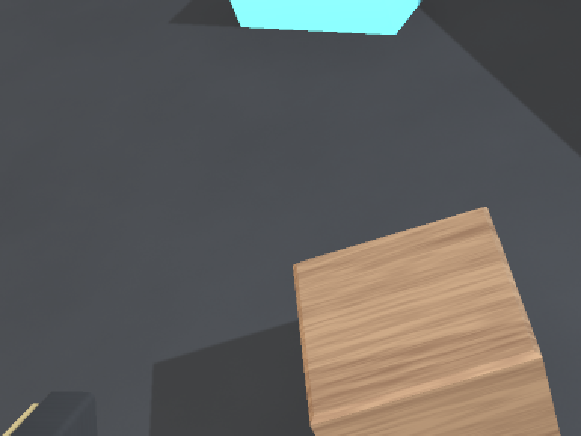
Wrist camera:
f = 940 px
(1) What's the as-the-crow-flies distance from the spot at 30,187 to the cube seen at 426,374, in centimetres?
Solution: About 24.2 centimetres
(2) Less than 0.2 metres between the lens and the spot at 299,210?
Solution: No
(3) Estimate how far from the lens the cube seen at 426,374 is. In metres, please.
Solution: About 0.192 metres
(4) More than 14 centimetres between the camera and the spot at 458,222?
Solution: Yes
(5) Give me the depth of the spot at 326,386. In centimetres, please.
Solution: About 19.8 centimetres
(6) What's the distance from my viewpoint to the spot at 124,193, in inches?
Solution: About 14.5 inches
